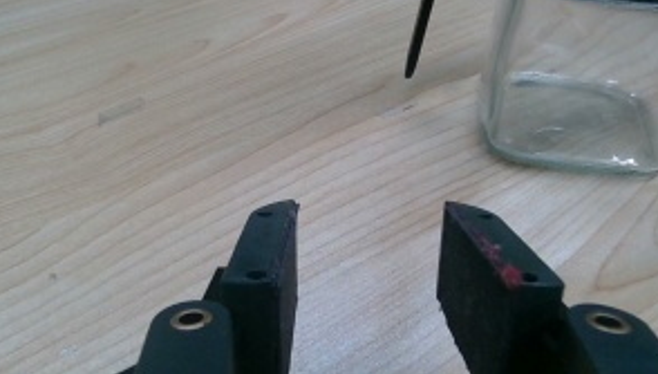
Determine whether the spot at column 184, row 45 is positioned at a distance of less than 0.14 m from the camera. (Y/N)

N

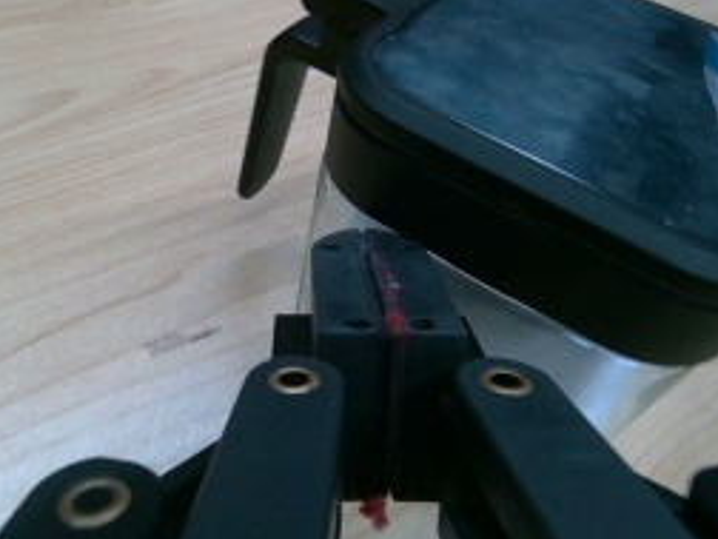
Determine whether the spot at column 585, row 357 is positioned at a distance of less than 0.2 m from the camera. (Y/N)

Y

